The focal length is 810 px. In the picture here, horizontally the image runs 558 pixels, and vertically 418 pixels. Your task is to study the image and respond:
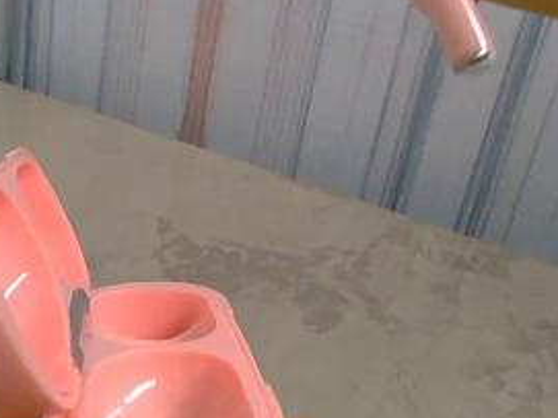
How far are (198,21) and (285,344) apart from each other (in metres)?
0.413

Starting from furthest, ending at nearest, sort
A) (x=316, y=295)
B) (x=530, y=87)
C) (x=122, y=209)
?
1. (x=530, y=87)
2. (x=122, y=209)
3. (x=316, y=295)

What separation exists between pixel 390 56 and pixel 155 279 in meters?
0.337

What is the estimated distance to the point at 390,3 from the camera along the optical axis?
75.7cm

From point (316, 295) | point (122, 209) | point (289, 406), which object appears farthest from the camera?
point (122, 209)

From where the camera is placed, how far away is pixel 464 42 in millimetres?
111

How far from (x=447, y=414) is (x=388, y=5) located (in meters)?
0.398

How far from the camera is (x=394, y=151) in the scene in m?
0.808

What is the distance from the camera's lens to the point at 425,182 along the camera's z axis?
80.8 cm

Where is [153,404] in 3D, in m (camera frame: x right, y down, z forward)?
(-0.013, 0.019, 0.080)

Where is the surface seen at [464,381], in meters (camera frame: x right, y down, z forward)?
(0.117, 0.111, 0.546)

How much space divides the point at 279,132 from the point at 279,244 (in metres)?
0.212

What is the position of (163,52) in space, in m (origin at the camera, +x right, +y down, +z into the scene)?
(-0.124, -0.168, 0.856)

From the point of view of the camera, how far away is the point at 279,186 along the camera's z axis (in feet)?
2.481

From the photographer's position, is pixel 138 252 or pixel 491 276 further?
pixel 491 276

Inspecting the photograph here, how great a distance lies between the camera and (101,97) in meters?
0.904

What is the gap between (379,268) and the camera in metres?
0.654

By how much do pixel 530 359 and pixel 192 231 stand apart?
26.1 centimetres

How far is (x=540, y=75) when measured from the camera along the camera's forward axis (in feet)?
2.418

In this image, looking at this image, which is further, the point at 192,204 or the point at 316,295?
the point at 192,204

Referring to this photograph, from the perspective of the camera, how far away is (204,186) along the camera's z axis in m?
0.727

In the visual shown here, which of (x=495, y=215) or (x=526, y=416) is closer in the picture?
(x=526, y=416)

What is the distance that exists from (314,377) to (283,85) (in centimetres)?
38.3
